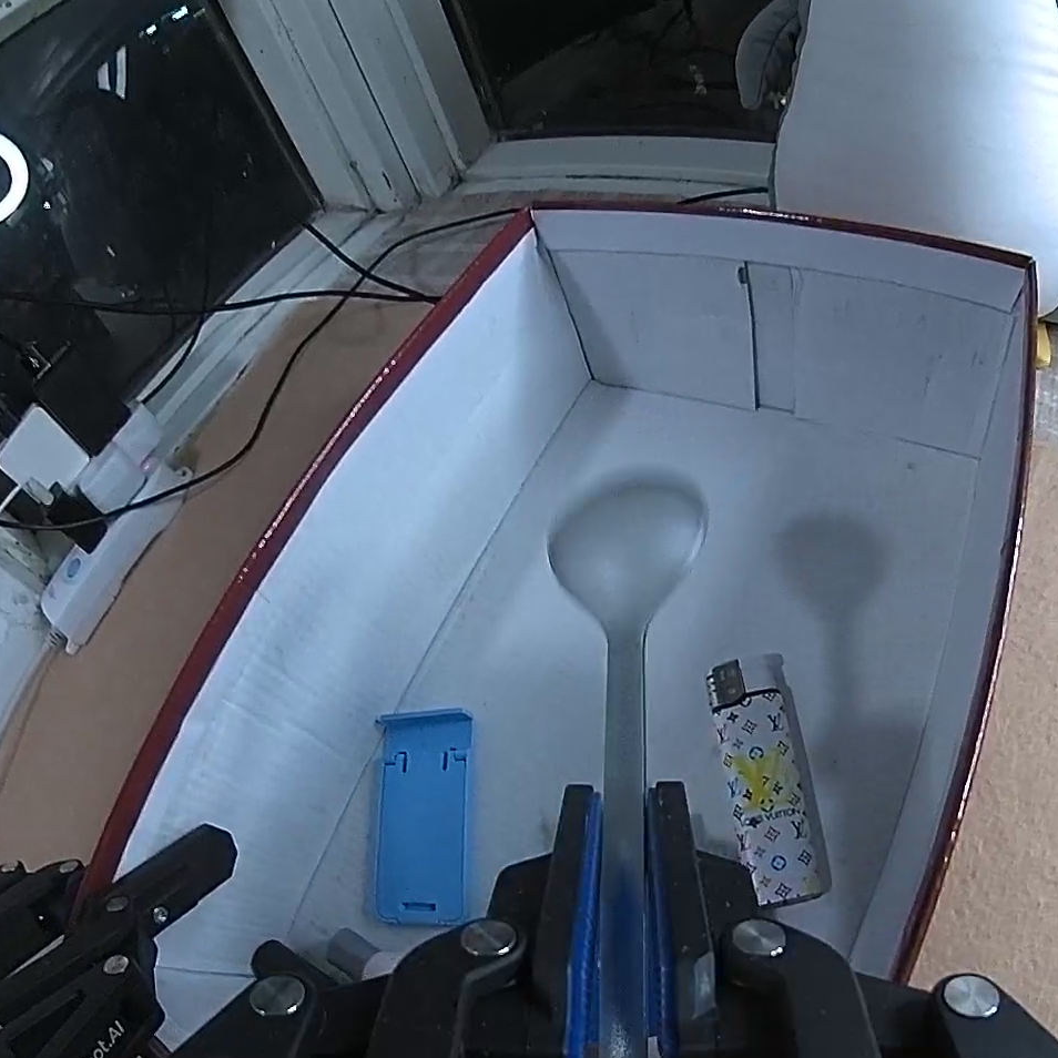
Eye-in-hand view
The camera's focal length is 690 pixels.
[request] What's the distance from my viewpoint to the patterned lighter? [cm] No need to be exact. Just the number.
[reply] 21
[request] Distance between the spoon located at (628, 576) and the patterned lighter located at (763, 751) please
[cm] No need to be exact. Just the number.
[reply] 10
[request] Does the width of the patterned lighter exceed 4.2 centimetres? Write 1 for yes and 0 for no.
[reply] 0
